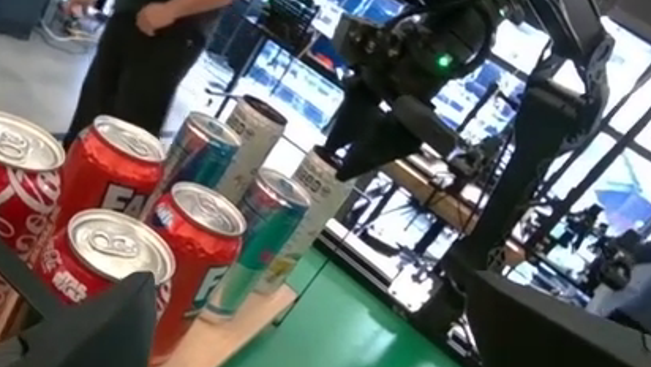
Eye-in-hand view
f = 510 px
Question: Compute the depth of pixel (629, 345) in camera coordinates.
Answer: approx. 0.077 metres

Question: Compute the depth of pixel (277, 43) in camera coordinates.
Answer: approx. 4.638 metres

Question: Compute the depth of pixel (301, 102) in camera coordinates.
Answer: approx. 4.637 metres

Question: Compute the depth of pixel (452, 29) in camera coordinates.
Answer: approx. 0.431 metres

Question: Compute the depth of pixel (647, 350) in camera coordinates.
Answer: approx. 0.075 metres

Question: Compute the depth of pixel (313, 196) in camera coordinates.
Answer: approx. 0.485 metres

